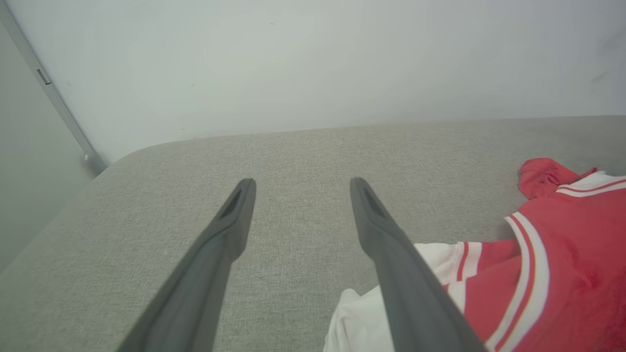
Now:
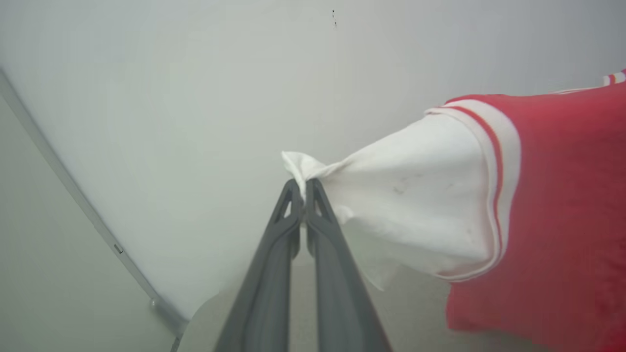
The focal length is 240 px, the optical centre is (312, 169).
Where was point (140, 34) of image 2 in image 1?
out of view
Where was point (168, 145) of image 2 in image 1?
out of view
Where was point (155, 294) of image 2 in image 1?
[91, 150]
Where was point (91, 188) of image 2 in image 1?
out of view
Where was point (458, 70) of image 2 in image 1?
out of view
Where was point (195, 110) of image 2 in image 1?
out of view
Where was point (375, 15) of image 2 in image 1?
out of view
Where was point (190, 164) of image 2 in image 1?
out of view
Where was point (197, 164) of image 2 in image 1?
out of view
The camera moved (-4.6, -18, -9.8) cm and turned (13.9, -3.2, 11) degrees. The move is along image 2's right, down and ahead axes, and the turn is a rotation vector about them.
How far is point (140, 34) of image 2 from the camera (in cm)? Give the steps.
Same point in image 1: out of view, so can't triangulate
Estimated depth ≈ 50.7 cm
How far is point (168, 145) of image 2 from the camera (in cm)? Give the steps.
Same point in image 1: out of view, so can't triangulate
Estimated depth ≈ 59.6 cm
